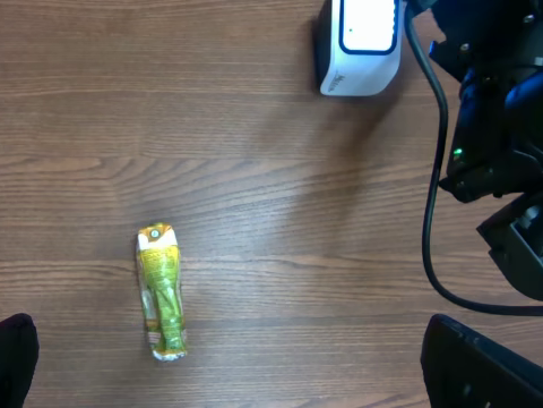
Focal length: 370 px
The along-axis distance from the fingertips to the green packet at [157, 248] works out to 24.9 cm.
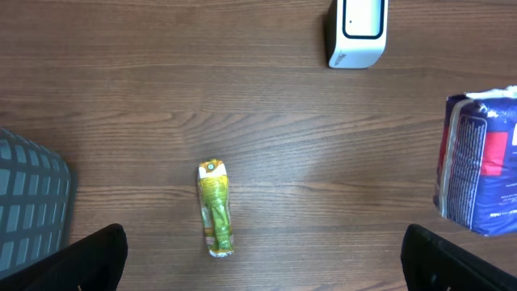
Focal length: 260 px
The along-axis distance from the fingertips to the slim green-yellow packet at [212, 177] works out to 24.8 cm.
